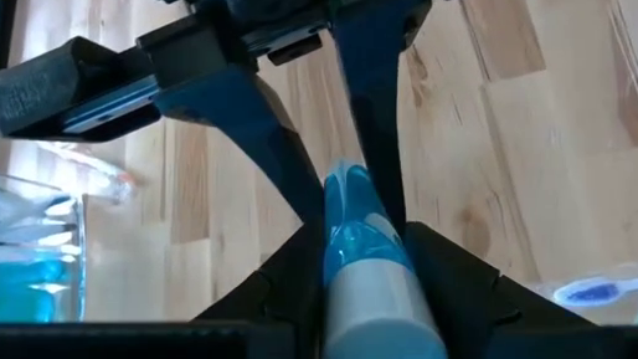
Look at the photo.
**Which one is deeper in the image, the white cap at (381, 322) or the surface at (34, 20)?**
surface at (34, 20)

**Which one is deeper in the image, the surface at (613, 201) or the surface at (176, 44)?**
surface at (613, 201)

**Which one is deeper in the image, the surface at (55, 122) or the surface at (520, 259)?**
surface at (520, 259)

